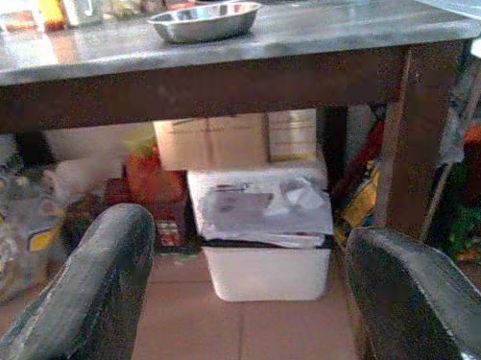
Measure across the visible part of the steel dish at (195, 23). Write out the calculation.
Actual size ≈ 13.3 cm
Opposite edges: (155, 29), (256, 16)
Apparent size = √((256 - 155)² + (29 - 16)²) = 102 px
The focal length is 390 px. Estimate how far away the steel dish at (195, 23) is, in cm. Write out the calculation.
Distance = focal length × actual size / apparent size = 390 × 13.3 / 102 = 50.9 cm
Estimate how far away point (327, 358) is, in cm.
91.1
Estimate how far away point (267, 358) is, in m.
0.931
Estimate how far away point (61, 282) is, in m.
0.068
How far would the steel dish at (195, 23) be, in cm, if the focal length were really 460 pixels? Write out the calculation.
Distance = focal length × actual size / apparent size = 460 × 13.3 / 102 = 60.0 cm
